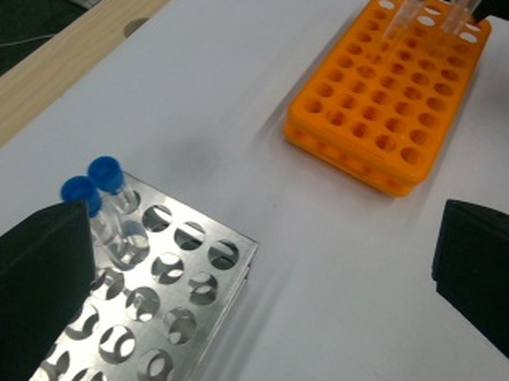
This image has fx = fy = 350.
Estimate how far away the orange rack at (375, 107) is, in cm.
31.0
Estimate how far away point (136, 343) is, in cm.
18.2
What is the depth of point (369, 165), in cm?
28.5
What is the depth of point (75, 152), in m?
0.325
